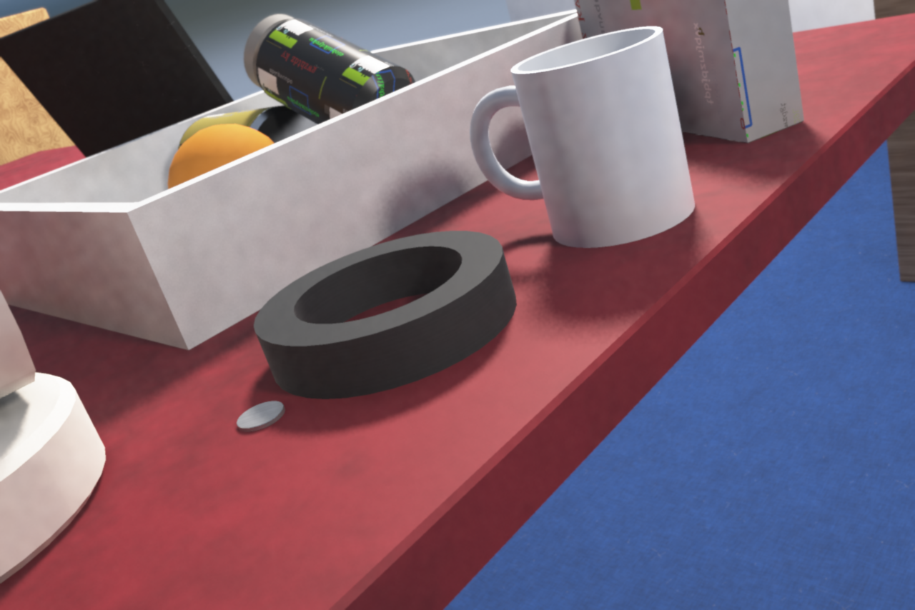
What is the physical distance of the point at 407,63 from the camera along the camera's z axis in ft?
2.63

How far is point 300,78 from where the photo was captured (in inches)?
22.82

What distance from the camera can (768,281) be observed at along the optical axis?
2.02 m

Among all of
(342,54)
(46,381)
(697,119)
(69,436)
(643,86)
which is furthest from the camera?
(342,54)

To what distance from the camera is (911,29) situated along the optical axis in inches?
24.63

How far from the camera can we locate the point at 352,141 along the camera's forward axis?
496 millimetres

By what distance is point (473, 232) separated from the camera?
40.1 centimetres

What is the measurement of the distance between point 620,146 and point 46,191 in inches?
18.54

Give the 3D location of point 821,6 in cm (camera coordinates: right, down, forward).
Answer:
(140.6, -115.2, 334.6)

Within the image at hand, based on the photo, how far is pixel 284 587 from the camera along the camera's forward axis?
0.24 meters

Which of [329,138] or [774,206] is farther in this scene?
[329,138]

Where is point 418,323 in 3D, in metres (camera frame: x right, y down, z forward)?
(-0.015, 0.007, 0.325)

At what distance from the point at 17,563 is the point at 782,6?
1.460ft

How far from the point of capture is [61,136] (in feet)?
6.55

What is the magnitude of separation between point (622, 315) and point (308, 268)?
8.28 inches

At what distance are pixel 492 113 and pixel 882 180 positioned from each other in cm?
227.7

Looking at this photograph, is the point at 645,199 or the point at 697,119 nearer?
the point at 645,199
